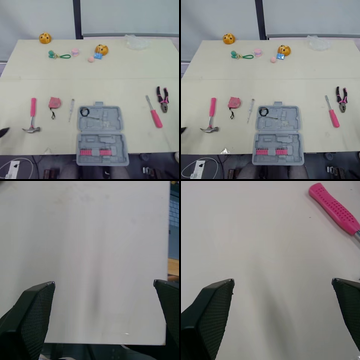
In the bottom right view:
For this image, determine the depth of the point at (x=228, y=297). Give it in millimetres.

Close to 94 millimetres.

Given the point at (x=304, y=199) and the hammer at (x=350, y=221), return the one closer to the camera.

The hammer at (x=350, y=221).

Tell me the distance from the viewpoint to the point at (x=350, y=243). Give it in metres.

Roughly 0.186 metres.

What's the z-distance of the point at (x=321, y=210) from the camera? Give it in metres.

About 0.214 metres.

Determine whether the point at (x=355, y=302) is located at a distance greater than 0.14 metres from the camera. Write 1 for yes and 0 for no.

0

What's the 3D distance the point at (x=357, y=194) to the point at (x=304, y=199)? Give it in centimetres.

About 8.2 centimetres, straight-line.

